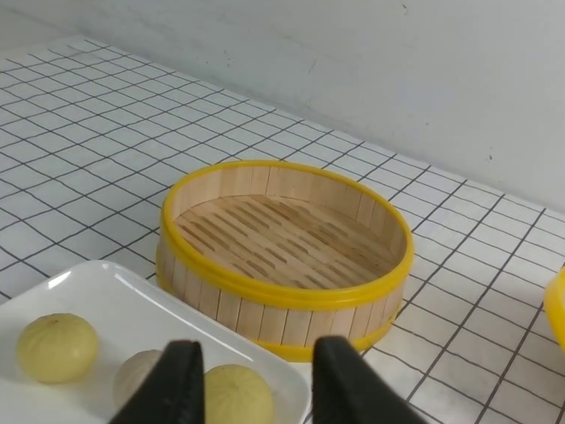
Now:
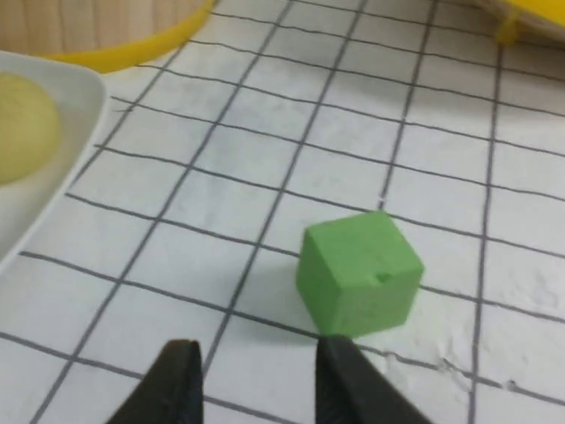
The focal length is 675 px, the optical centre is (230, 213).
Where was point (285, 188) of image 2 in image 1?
out of view
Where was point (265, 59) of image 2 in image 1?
[431, 381]
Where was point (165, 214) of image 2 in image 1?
out of view
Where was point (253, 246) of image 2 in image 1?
out of view
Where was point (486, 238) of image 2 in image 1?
out of view
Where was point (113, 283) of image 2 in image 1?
out of view
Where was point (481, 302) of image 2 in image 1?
out of view
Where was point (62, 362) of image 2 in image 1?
out of view
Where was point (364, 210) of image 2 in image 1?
out of view
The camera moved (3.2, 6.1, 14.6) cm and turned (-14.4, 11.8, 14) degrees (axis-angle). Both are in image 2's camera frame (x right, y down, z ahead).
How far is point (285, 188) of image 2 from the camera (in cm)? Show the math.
Same point in image 1: out of view, so can't triangulate
Estimated depth ~ 32.9 cm
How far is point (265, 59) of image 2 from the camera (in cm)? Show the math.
Same point in image 1: (431, 381)
Lens distortion: small
Without the rotation = (431, 381) rotated by (14.4, -11.8, -14) degrees = (296, 172)
Shift in y = 172 - 59 = 113 px
Pixels from centre = 172 - 213 = -41 px
Depth = (focal length * move down - pixels from centre * move ahead) / shift = (675 * 6.1 - (-41) * 14.6) / 113 = (4117.5 - (-598.6)) / 113 = 4716.1 / 113 = 41.7 cm
